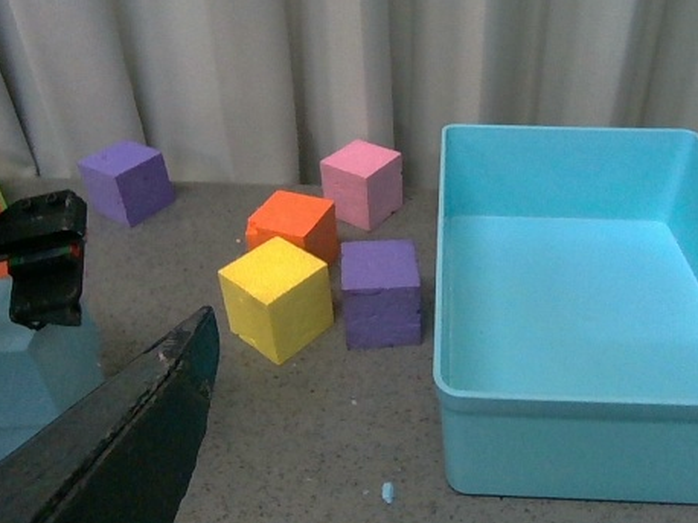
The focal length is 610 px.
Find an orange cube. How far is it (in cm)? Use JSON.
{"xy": [302, 218], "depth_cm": 52.3}
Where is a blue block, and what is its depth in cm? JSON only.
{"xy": [3, 377], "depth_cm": 32.9}
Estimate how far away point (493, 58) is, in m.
0.638
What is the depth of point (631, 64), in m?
0.628
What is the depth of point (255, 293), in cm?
43.4
